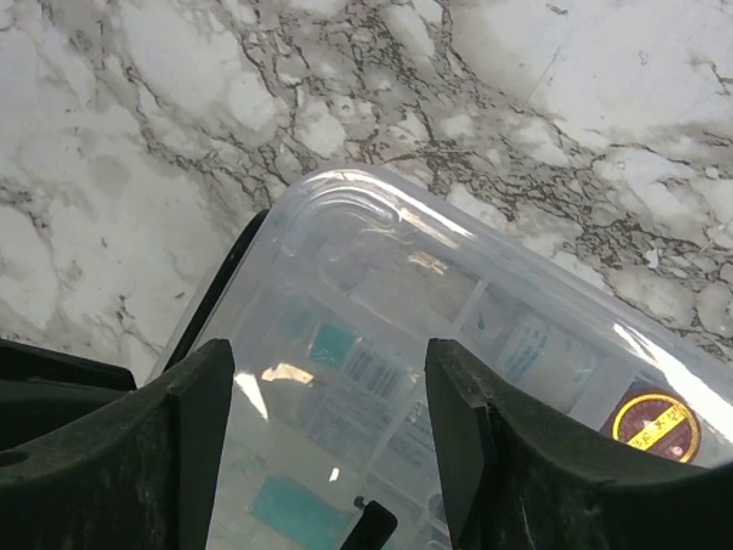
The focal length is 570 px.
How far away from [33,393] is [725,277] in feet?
0.914

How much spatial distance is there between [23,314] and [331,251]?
258 mm

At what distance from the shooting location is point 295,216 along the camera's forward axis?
0.522ft

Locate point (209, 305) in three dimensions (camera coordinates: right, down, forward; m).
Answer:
(-0.046, 0.009, 0.165)

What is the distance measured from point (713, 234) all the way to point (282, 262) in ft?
0.693

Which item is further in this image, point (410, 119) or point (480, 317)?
point (410, 119)

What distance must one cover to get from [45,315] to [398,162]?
22.3 cm

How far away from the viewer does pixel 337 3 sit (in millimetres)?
292

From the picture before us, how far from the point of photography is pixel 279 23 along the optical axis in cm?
29.8

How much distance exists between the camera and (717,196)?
262 millimetres

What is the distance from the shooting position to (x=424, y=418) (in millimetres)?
156

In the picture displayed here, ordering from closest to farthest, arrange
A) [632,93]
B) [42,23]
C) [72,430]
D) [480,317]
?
1. [72,430]
2. [480,317]
3. [632,93]
4. [42,23]

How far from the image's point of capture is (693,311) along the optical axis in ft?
0.865

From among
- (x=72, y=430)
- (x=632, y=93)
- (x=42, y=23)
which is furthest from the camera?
(x=42, y=23)

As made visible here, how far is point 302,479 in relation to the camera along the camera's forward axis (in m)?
0.160

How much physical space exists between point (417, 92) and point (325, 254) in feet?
0.517

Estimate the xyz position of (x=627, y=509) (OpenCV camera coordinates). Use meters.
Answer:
(0.022, 0.020, 0.048)

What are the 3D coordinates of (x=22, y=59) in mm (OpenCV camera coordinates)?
(-203, -127, 325)

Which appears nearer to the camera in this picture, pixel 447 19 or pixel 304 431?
pixel 304 431

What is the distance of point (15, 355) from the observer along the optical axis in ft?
0.469

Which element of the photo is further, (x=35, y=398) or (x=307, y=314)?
(x=307, y=314)

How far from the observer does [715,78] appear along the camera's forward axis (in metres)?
0.262

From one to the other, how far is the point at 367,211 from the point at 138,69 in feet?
0.736
